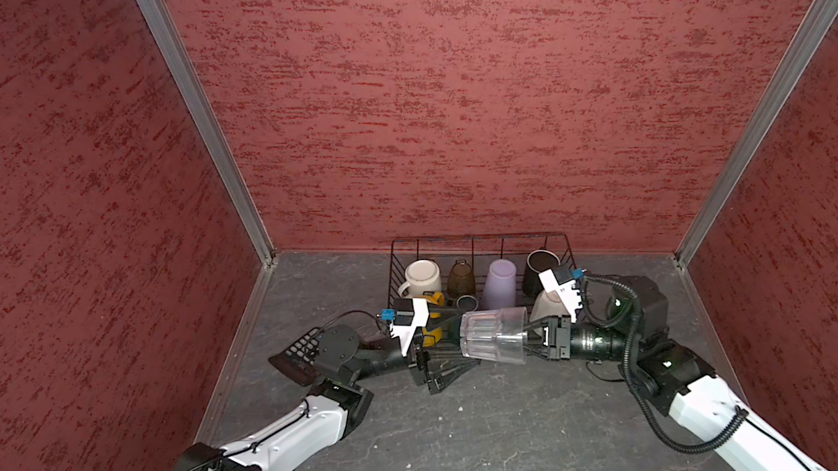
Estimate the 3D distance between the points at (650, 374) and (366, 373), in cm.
40.4
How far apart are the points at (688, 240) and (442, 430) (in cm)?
86.5
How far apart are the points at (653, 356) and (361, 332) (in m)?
0.699
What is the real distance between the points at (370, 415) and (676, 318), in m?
0.788
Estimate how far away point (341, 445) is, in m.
0.890
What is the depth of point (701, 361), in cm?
55.7
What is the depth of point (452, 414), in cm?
93.5
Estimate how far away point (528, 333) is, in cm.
67.2
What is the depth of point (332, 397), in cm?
63.8
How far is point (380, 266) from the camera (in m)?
1.218
